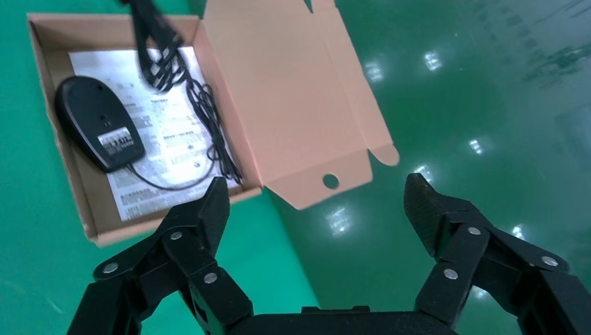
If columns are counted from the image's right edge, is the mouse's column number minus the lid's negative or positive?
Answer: positive
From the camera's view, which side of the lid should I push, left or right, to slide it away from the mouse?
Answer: left
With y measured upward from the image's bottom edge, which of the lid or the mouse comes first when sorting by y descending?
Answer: the mouse
